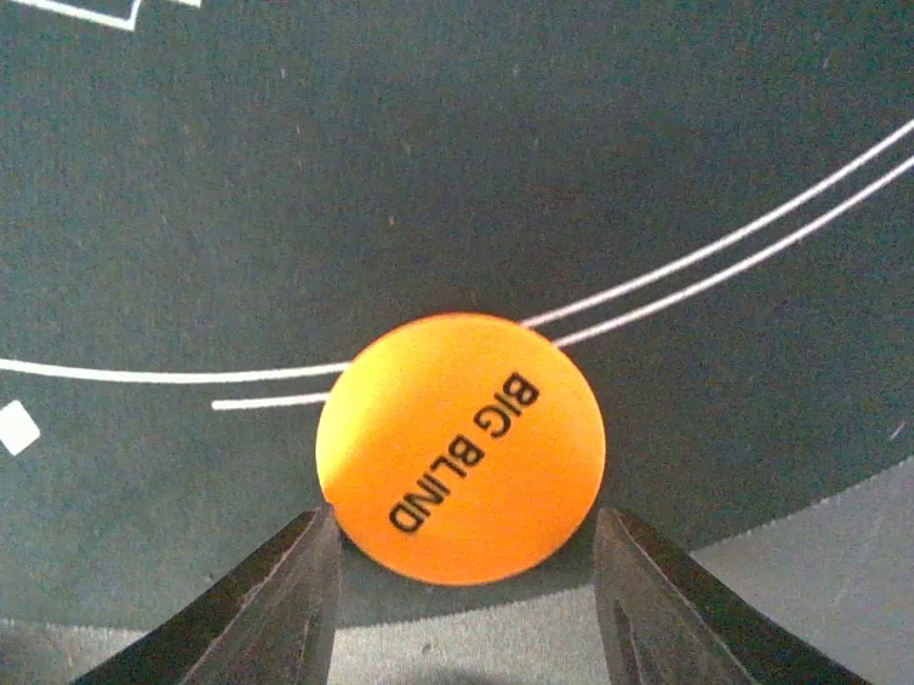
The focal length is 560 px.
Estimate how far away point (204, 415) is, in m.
0.096
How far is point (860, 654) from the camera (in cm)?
11.1
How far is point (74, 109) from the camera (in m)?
0.085
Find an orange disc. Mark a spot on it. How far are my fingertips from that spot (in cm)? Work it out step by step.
Where the fingertips would meet: pixel (467, 538), depth ≈ 9.6 cm
Orange disc: pixel (461, 438), depth ≈ 9.3 cm
Ahead = object depth − fingertip depth = 9.3 − 9.6 = -0.3 cm
Right of the fingertips ≈ -0.1 cm
Down from the fingertips ≈ -1.8 cm
Total distance = √(ahead² + right² + down²) = √((-0.3)² + (-0.1)² + (-1.8)²) = 1.8 cm
